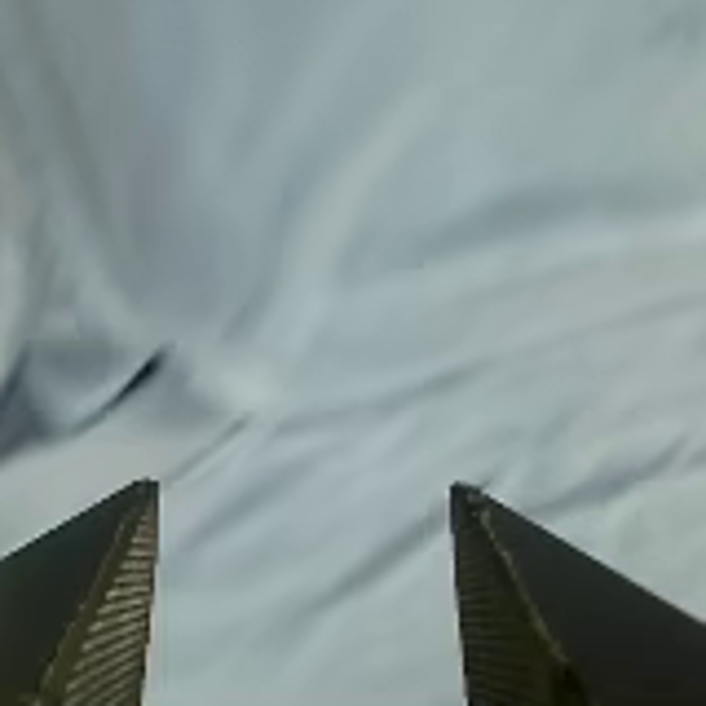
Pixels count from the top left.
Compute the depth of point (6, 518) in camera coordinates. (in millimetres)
234 millimetres
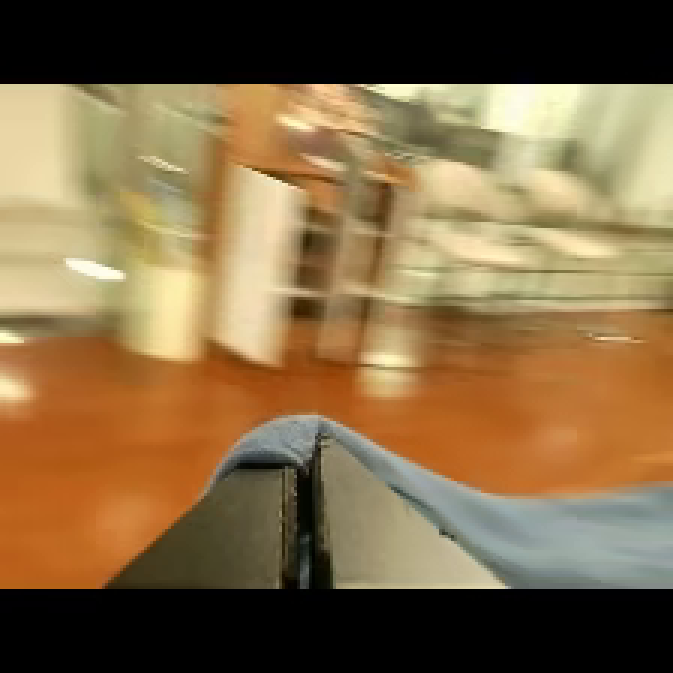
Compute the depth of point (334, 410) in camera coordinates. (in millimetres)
1460 millimetres
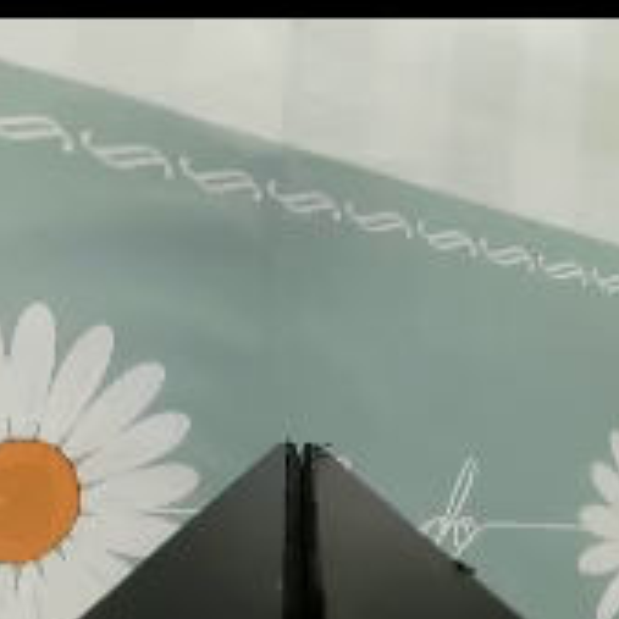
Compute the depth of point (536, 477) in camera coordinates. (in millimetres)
393 millimetres
